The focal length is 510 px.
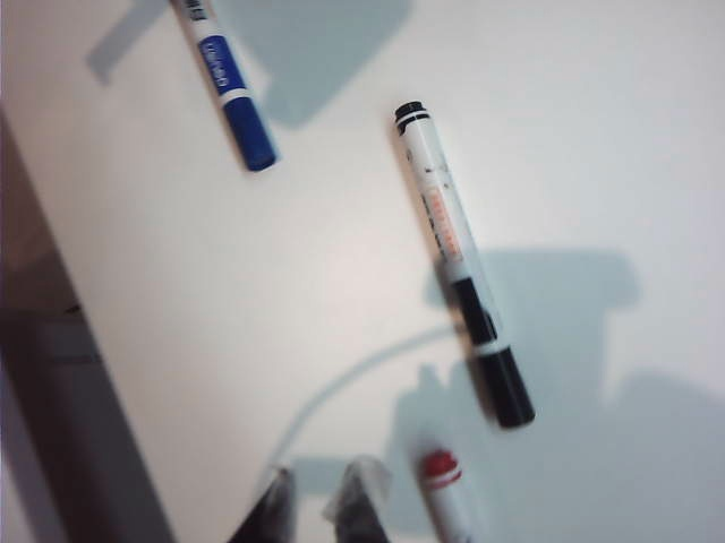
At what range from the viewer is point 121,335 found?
0.26 meters

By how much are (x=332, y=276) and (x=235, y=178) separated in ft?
0.23

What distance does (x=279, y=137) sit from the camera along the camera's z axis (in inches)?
10.05

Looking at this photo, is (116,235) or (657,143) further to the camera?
(116,235)

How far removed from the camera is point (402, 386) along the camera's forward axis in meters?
0.24

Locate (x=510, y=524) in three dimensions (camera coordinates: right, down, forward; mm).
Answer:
(62, 111, 226)

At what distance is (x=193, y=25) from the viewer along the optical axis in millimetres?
254

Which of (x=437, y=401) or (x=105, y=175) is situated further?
(x=105, y=175)

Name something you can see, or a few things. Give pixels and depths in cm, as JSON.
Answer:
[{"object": "red marker", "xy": [445, 487], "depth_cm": 22.0}, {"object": "black marker", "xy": [462, 263], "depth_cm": 22.8}]

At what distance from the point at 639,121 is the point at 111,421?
325mm

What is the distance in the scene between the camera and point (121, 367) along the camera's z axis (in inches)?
10.10

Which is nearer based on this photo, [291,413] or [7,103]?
[291,413]

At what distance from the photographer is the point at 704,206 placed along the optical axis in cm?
22.6

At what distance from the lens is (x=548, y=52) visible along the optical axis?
0.24 metres

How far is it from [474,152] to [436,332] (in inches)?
3.39

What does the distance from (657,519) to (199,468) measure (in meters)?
0.20

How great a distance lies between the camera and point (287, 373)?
245mm

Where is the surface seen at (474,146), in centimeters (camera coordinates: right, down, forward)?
(4.9, -5.8, 24.2)
